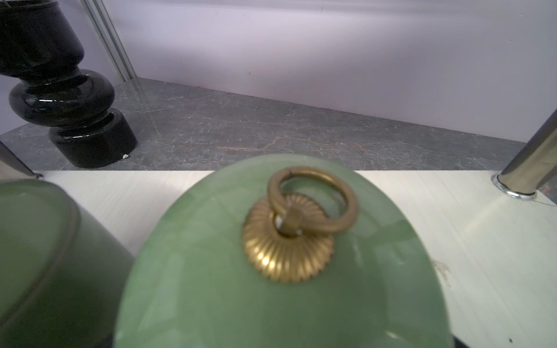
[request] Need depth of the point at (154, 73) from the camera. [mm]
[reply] 543 mm
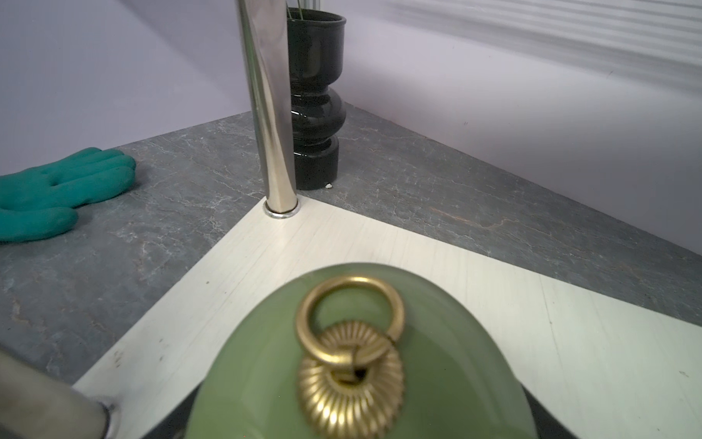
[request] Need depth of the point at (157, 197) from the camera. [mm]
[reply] 313 mm
